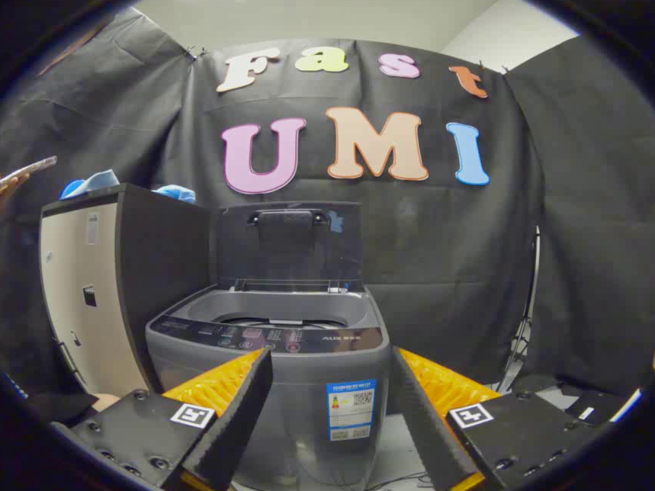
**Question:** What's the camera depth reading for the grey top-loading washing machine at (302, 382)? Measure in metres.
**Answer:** roughly 0.271 m

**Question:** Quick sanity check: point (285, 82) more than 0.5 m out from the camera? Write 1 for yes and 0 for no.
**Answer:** 1

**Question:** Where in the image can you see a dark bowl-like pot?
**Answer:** no dark bowl-like pot visible

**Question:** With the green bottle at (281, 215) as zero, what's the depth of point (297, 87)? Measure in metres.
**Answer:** green bottle not visible

